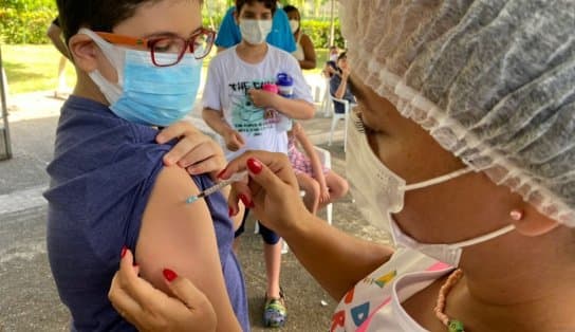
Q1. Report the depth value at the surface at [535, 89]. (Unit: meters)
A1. 0.62

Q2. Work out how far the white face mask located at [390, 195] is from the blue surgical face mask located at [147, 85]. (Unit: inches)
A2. 12

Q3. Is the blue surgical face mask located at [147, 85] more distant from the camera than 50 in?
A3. No

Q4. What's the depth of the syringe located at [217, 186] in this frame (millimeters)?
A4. 857

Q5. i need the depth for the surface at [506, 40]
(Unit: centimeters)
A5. 62

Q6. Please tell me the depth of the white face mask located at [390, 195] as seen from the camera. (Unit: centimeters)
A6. 75

